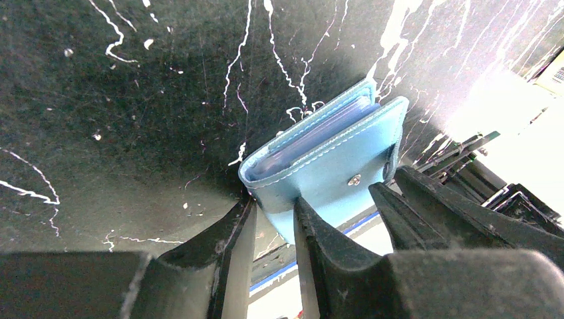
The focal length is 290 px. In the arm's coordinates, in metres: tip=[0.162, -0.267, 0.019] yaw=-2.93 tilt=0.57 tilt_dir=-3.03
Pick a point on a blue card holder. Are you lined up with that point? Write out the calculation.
Blue card holder: pixel (326, 172)
Spot straight below the gripper: (272, 196)
Offset right in the image ≈ 0.022 m
Offset up in the image ≈ 0.020 m
Image right, in the arm's axes = (cos(yaw), sin(yaw)) = (cos(-2.93), sin(-2.93)) = (-0.978, -0.210)
Image up, in the arm's axes = (-sin(yaw), cos(yaw)) = (0.210, -0.978)
Move = offset right · image right + offset up · image up = 0.022 · (-0.978, -0.210) + 0.020 · (0.210, -0.978) = (-0.017, -0.024) m
Goal = tip + move = (0.162, -0.267) + (-0.017, -0.024) = (0.145, -0.291) m
Length of the move = √((-0.017)² + (-0.024)²) = 0.029 m
Lined up (within 0.02 m)? 0.029 ≥ 0.02, so no
